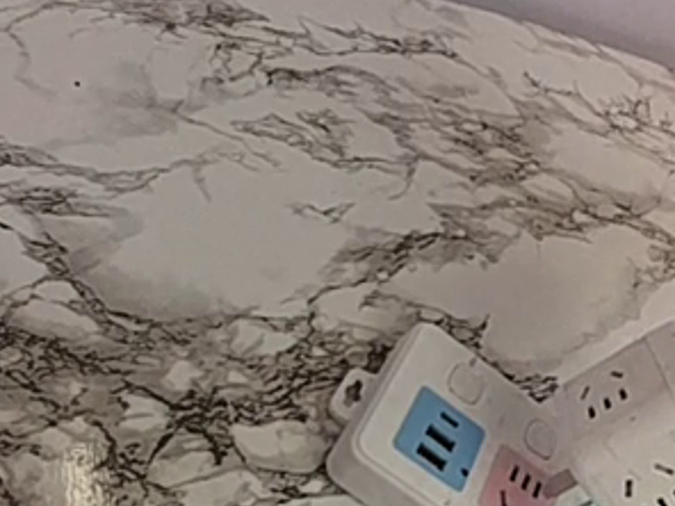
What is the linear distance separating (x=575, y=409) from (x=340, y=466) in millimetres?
93

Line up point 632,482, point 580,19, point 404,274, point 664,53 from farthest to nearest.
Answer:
point 664,53, point 580,19, point 404,274, point 632,482

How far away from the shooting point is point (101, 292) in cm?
30.6

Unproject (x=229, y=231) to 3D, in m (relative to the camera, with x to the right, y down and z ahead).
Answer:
(-0.049, -0.010, 0.351)

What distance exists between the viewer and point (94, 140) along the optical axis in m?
0.348

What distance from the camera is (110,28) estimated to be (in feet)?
1.299

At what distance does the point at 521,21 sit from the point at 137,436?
469 millimetres

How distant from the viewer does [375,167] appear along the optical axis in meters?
0.418

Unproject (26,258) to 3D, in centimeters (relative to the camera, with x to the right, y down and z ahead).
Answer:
(-12.8, 0.0, 30.0)

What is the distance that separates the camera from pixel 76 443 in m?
0.266

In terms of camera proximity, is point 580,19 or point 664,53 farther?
point 664,53

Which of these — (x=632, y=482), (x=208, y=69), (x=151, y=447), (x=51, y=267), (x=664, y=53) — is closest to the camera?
(x=632, y=482)

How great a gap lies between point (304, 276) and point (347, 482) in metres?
0.101

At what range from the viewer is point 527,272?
1.389 ft

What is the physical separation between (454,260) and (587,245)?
0.113 metres

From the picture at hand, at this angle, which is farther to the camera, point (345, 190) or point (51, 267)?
point (345, 190)

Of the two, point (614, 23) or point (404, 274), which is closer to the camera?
point (404, 274)

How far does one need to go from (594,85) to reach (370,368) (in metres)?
0.368

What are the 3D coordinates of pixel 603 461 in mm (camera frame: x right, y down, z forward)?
(88, 68, 238)

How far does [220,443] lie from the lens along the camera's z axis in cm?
29.0

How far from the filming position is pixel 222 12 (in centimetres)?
44.2

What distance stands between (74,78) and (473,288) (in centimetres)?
23.1

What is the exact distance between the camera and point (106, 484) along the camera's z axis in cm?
26.1
